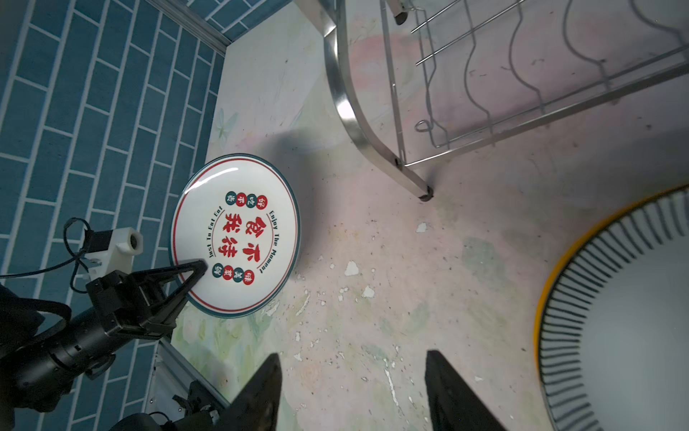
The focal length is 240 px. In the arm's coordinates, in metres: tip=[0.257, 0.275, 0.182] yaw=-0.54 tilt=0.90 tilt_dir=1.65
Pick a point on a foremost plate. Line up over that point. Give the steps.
Foremost plate: pixel (235, 220)
Where the gripper would land: (455, 317)
Offset right in the picture ≈ -0.255 m
Offset up in the picture ≈ 0.105 m
Picture right, in the arm's axes = (cos(yaw), sin(yaw)) = (cos(-0.54), sin(-0.54)) = (0.858, -0.514)
Picture up, in the arm's axes = (-sin(yaw), cos(yaw)) = (0.514, 0.858)
Move = offset right × picture right + offset up × picture up = -0.255 × (0.858, -0.514) + 0.105 × (0.514, 0.858) = (-0.165, 0.221) m
New position = tip + move = (0.257, 0.275) + (-0.165, 0.221) = (0.092, 0.496) m
Distance to move = √((-0.165)² + 0.221²) = 0.276 m
Lined up before the move (within 0.02 m)? 0.276 ≥ 0.02, so no
